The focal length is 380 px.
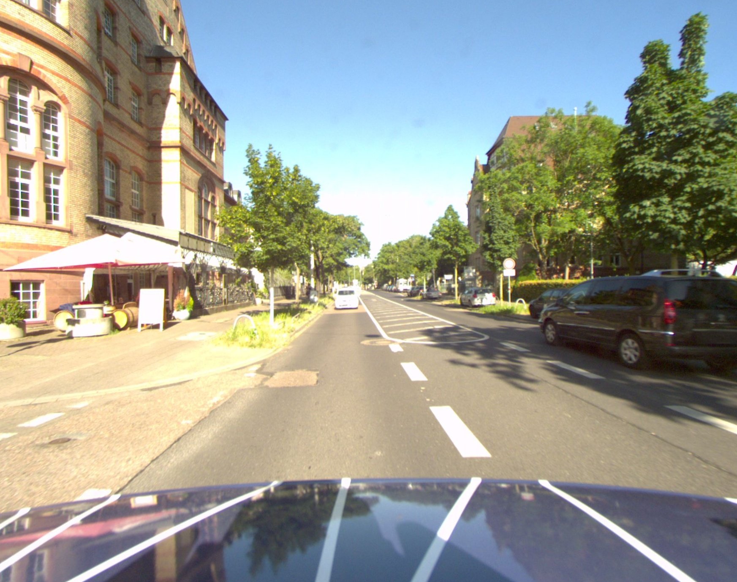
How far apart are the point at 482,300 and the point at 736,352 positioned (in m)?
20.4

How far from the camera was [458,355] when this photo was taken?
9.20 meters

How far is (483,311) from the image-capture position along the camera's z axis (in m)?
23.7

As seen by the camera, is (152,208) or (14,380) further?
(152,208)

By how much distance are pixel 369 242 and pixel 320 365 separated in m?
49.8

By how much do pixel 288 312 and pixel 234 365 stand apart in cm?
1002

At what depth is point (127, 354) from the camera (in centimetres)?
935

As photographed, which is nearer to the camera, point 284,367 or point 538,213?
point 284,367

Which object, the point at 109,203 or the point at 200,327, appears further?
the point at 109,203

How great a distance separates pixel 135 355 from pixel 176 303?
5.83m

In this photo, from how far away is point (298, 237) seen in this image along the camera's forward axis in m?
13.6

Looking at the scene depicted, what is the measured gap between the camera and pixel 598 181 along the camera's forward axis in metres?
33.4

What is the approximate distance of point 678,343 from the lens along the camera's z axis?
632cm

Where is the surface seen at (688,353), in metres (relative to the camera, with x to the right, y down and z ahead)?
(4.76, 0.93, 6.09)

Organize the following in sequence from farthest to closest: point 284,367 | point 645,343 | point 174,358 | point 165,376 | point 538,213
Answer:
point 538,213 → point 174,358 → point 284,367 → point 165,376 → point 645,343

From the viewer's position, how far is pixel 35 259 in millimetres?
13120

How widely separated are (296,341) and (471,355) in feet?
18.9

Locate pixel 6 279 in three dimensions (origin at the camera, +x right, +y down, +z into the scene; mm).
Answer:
(-12422, -399, 12426)

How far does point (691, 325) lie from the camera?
6.10 metres

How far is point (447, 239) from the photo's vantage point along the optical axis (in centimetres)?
3398

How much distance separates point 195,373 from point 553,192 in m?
33.2

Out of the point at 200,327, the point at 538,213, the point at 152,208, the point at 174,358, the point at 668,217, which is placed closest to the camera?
the point at 174,358

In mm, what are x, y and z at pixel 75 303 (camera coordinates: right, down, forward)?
(-11587, 497, 14463)
